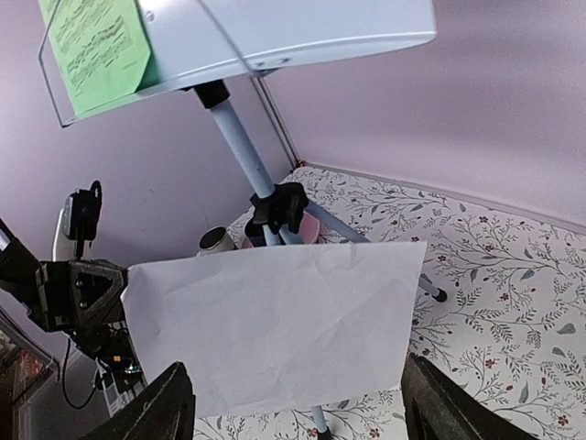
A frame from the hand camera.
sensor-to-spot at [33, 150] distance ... 22.2 inches.
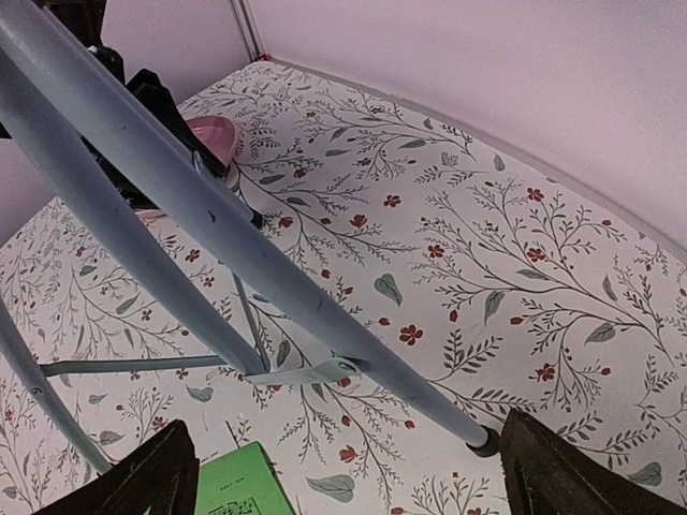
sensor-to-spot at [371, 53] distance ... 18.8 inches.
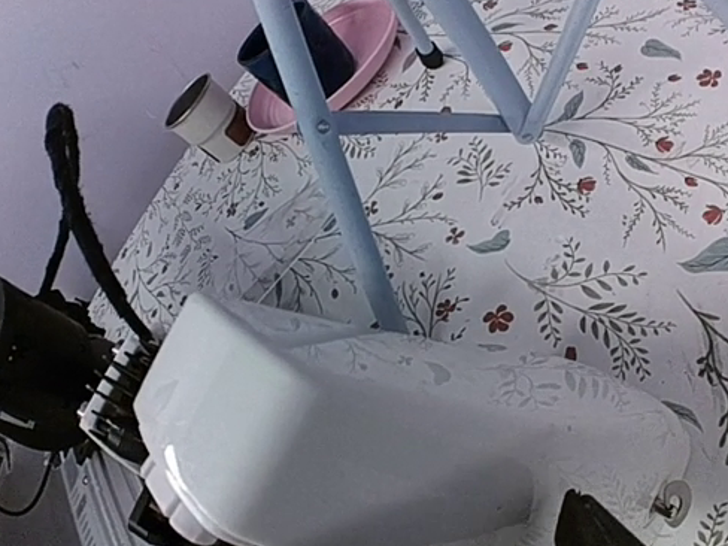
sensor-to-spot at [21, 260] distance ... 25.7 inches.
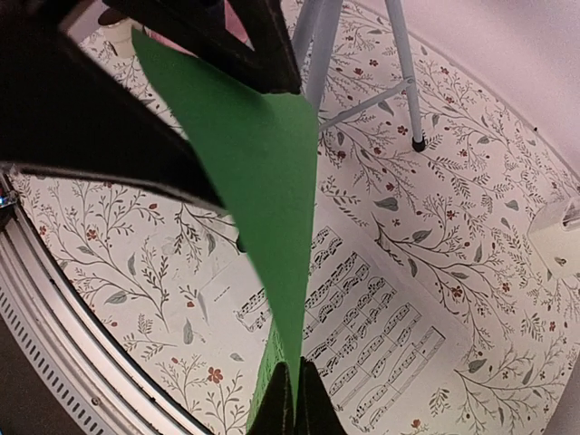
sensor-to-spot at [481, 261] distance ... 14.6 inches.
